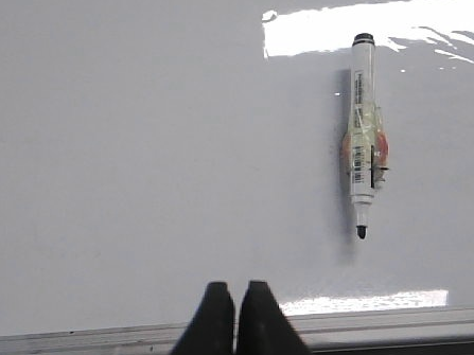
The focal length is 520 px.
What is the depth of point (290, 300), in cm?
31.9
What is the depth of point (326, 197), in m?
0.336
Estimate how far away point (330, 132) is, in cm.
34.9
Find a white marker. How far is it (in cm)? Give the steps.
Pixel: (367, 162)
Edges: (367, 34), (367, 226)
Apparent span = 226 - 34 = 192 px
Physical span ≈ 13.0 cm
Depth = focal length × physical span / apparent span = 520 × 13.0 / 192 = 35.2 cm
